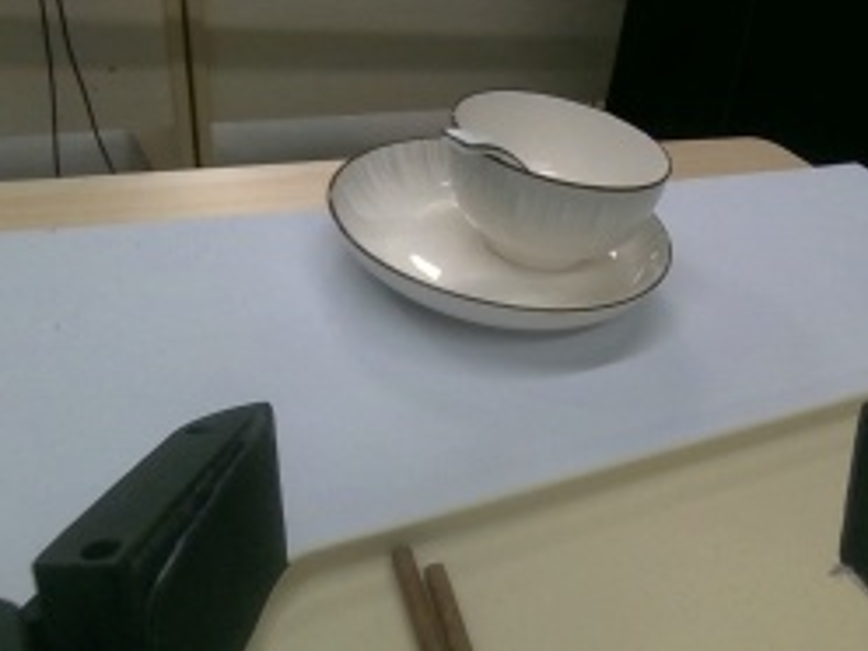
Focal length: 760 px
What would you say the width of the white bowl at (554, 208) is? 0.101 meters
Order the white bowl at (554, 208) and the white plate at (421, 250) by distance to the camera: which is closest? The white bowl
